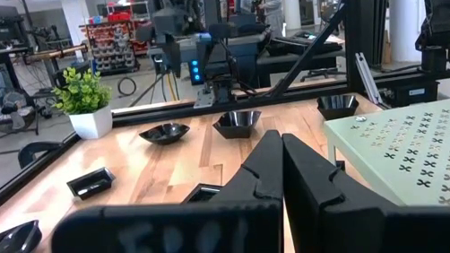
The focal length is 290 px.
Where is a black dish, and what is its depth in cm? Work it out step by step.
Location: (167, 133)
Endpoints: (145, 139), (189, 128)
Span in pixels = sqrt((189 - 145)^2 + (139 - 128)^2) = 45 px
True span ≈ 9.8 cm
Distance = focal length * true span / span in pixels = 290 * 9.8 / 45 = 63.2 cm
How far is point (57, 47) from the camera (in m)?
4.049
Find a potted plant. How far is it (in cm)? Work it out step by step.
Location: (85, 96)
Endpoints: (80, 73), (85, 138)
Span in pixels = sqrt((85 - 80)^2 + (138 - 73)^2) = 65 px
True span ≈ 16.4 cm
Distance = focal length * true span / span in pixels = 290 * 16.4 / 65 = 73.2 cm
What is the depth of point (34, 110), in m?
3.632
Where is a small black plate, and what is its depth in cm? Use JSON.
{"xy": [89, 185], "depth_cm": 49.9}
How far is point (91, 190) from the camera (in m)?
0.489
